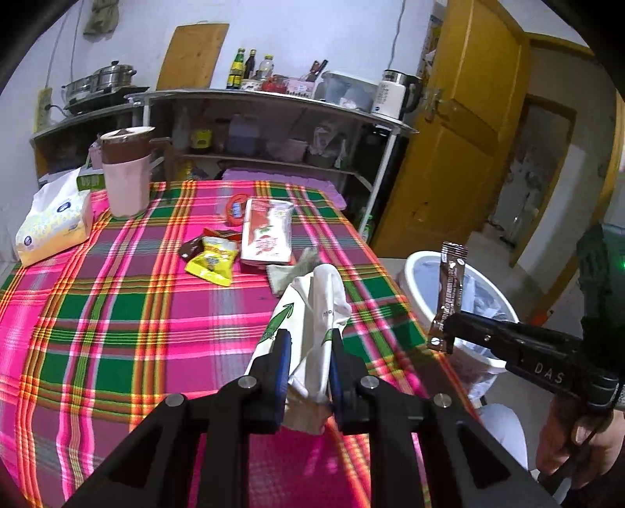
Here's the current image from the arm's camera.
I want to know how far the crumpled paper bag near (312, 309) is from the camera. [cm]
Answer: 12.1
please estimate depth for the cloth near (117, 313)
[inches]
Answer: 6.9
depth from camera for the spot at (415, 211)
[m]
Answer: 1.171
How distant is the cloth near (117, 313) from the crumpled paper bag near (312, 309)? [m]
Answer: 0.196
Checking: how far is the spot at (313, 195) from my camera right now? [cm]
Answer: 47.8
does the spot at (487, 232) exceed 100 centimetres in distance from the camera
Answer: yes
